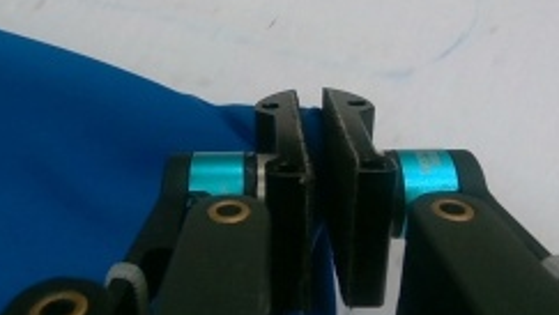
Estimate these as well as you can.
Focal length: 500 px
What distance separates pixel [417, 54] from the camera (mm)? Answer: 189mm.
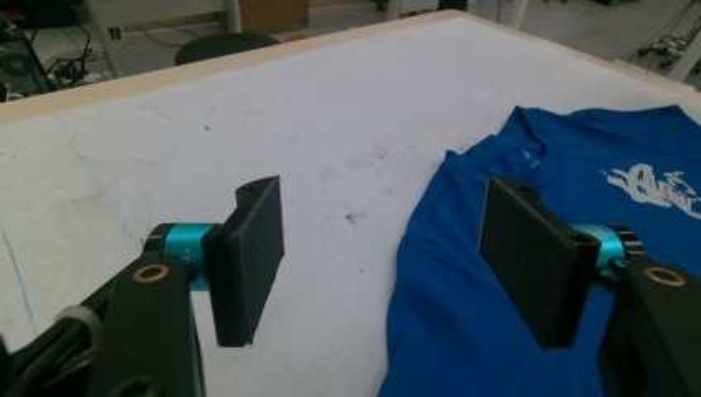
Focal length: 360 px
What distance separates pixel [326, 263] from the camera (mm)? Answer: 215mm.
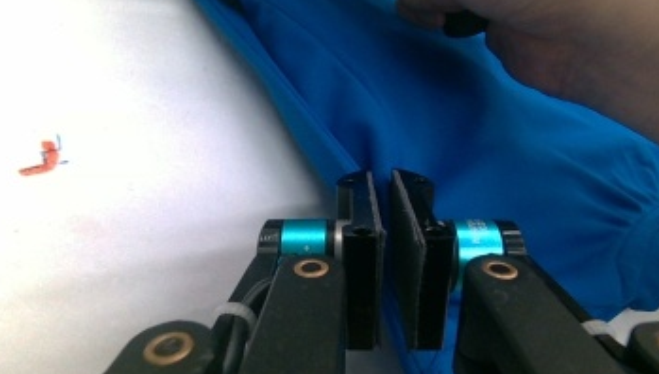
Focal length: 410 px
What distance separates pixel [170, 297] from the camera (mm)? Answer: 100mm.
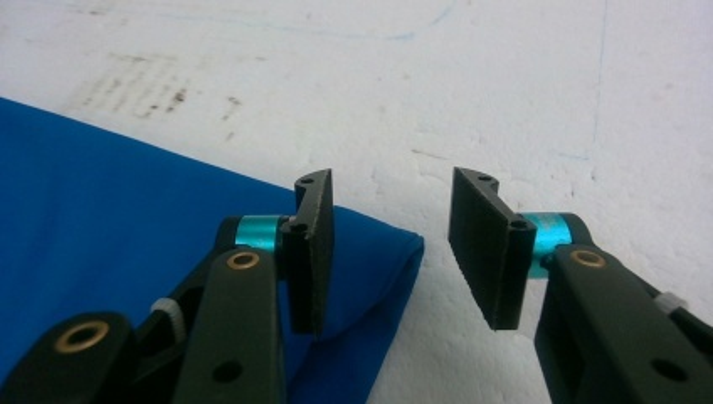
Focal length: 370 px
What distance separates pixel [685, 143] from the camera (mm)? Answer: 131mm.
